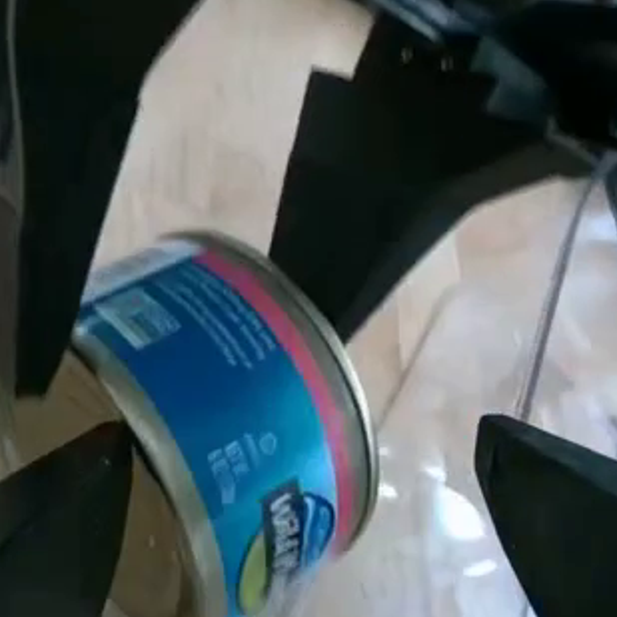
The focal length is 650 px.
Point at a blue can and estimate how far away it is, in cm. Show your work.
Pixel: (210, 350)
Opposite edges: (205, 235), (251, 615)
Span in pixels = sqrt((251 - 205)**2 + (615 - 235)**2) = 383 px
Physical span ~ 7.1 cm
Depth = focal length * physical span / span in pixels = 650 * 7.1 / 383 = 12.0 cm
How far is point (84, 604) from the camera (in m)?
0.084
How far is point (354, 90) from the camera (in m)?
0.126
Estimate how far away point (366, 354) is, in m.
0.260
